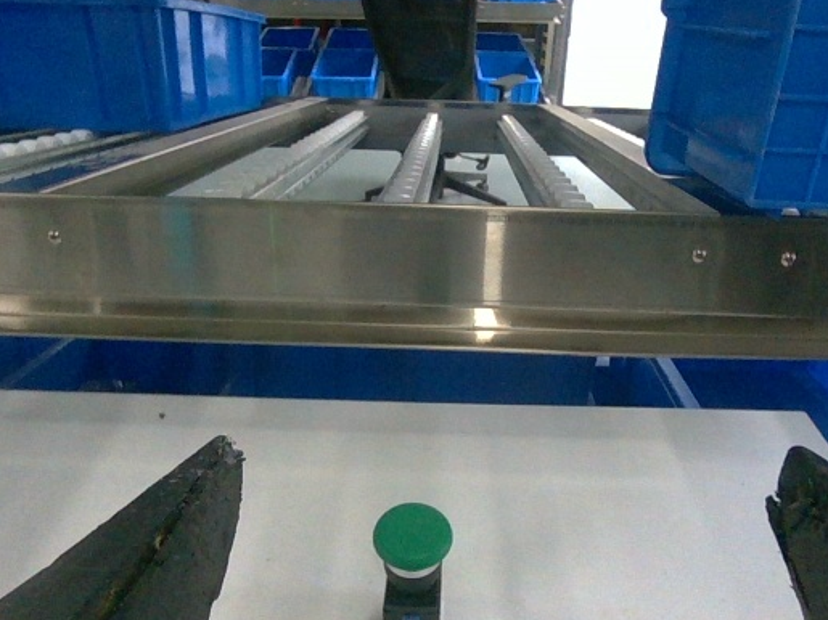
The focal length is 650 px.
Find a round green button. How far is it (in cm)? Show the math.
Pixel: (412, 535)
Opposite edges: (373, 537), (452, 537)
Size in pixels = 452 - 373 = 79 px
True size ≈ 3.8 cm
Distance from the camera = focal length · true size / size in pixels = 650 · 3.8 / 79 = 31.3 cm
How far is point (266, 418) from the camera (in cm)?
48.6
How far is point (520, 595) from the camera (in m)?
0.365
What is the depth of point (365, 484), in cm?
43.4
